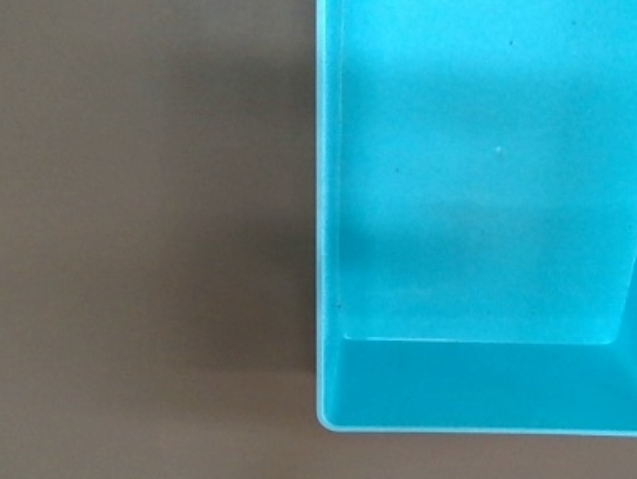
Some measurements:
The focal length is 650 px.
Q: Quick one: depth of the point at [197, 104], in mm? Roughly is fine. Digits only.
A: 441
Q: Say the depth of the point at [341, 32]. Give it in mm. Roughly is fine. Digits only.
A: 418
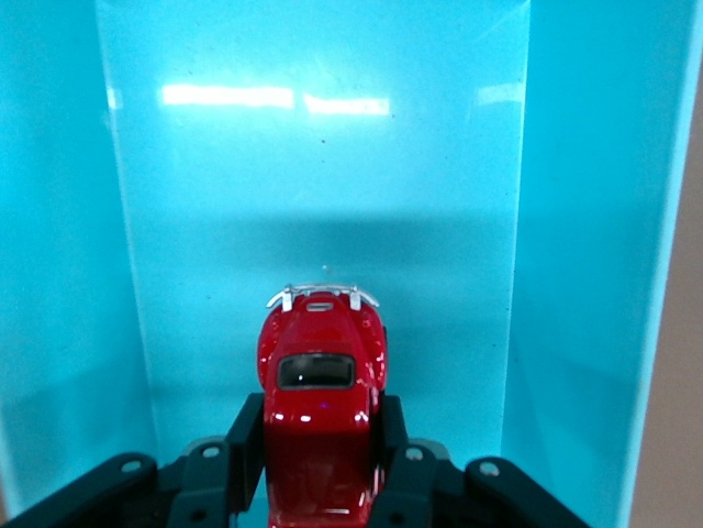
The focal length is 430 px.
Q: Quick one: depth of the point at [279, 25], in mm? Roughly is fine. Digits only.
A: 223
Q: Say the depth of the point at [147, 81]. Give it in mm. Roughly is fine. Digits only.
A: 224
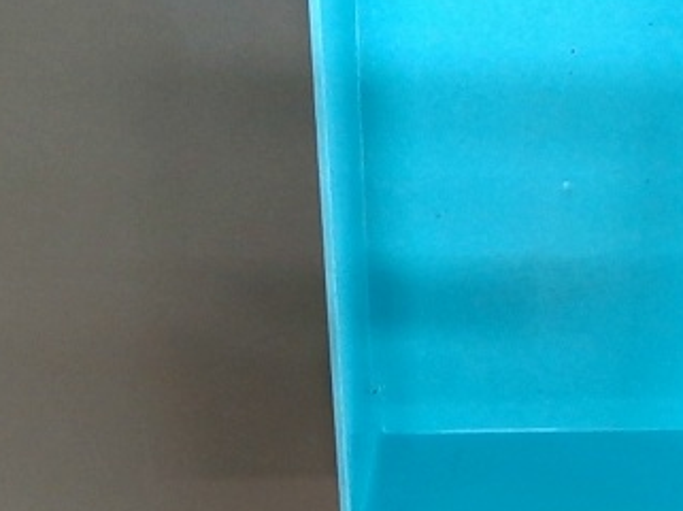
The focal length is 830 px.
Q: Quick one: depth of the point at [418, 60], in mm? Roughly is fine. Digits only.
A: 424
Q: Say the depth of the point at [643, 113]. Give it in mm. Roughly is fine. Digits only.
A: 422
